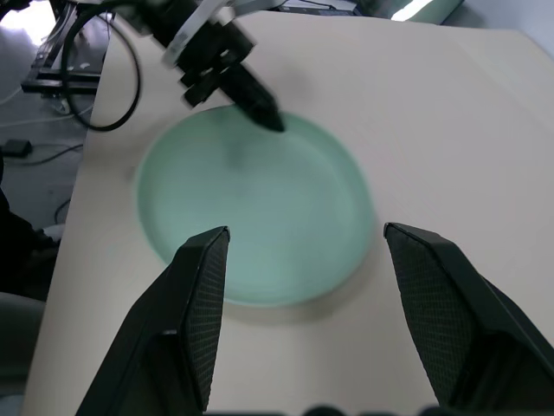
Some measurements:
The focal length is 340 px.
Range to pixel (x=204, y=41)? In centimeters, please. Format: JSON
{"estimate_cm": 25.0}
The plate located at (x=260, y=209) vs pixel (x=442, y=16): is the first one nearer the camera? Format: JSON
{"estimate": true}
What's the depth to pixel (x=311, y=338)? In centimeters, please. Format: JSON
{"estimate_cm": 22.9}
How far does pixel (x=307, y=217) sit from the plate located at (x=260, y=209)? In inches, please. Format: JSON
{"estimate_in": 1.5}
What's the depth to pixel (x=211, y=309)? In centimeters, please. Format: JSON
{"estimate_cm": 8.0}
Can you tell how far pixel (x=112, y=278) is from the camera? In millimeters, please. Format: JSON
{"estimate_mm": 234}
